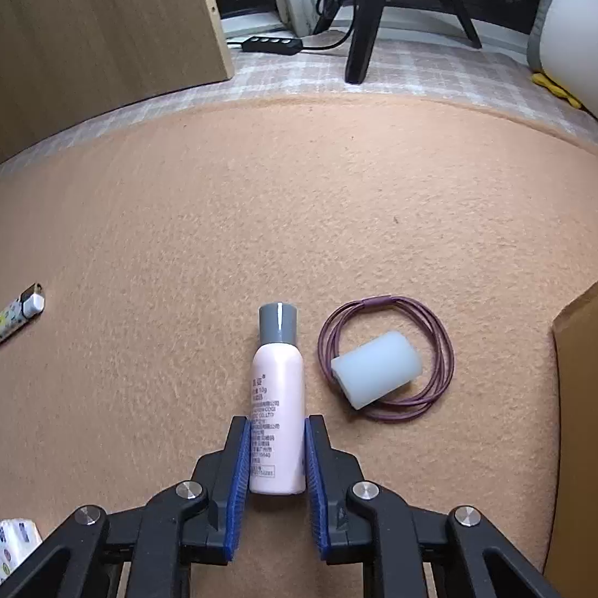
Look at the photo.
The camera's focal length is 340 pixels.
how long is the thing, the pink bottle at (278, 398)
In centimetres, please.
Roughly 6.7 centimetres.
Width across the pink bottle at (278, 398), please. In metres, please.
Roughly 0.018 metres.
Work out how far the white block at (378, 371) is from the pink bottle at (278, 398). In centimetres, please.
Roughly 3.7 centimetres.
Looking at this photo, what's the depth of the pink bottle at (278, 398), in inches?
Roughly 4.3 inches.
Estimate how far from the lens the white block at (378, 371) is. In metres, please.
Roughly 0.115 metres.
